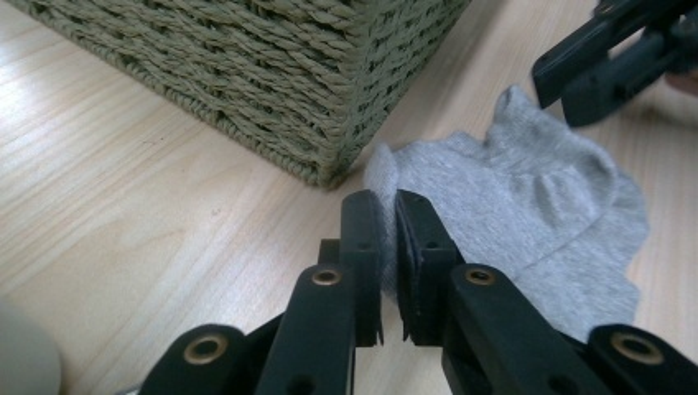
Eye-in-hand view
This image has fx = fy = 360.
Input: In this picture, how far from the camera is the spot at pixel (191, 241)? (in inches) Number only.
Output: 5.4
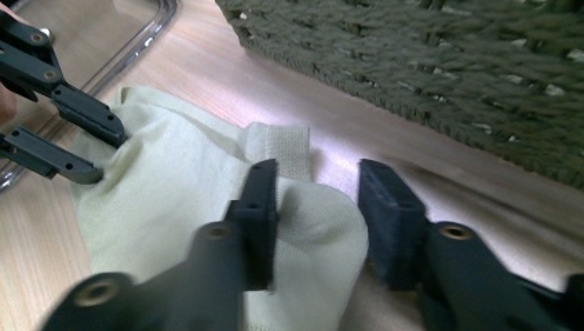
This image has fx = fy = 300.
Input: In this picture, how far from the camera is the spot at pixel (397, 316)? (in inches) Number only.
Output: 3.7
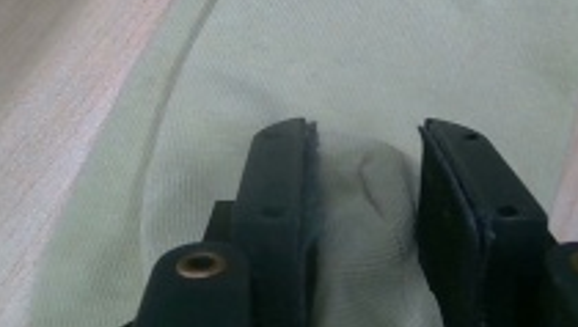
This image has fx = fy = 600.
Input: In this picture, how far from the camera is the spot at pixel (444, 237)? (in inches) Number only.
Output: 3.3
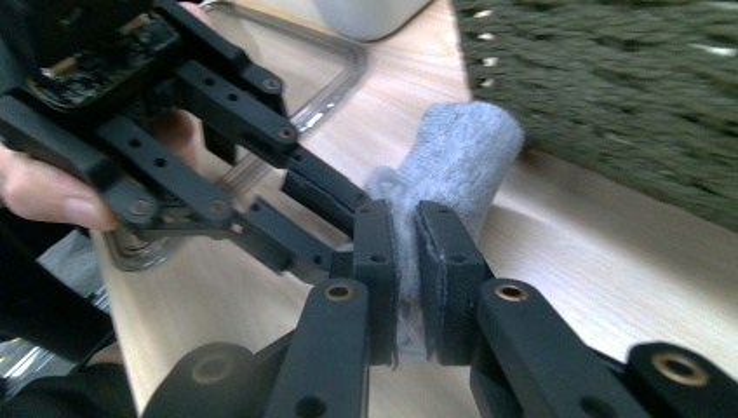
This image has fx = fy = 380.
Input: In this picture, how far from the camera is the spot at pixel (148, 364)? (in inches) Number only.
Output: 6.9
